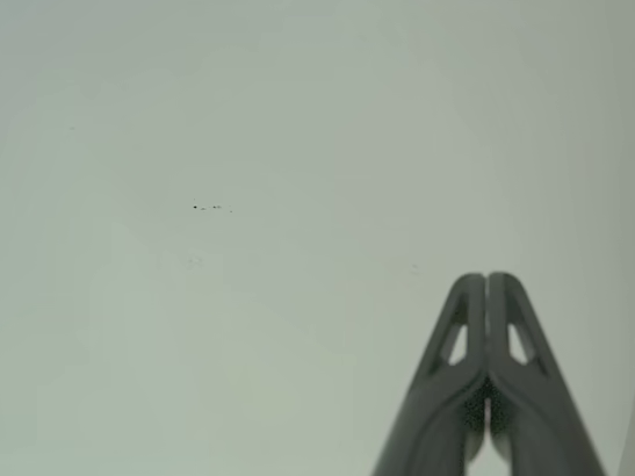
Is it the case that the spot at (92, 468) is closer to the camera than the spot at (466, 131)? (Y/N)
N
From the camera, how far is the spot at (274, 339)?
0.852 m
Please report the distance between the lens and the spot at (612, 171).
0.580 m
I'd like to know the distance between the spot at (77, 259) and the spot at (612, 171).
0.691 m
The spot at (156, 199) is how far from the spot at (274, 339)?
0.248 m
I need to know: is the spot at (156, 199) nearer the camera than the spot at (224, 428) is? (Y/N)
Y
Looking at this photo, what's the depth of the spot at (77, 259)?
0.847 m
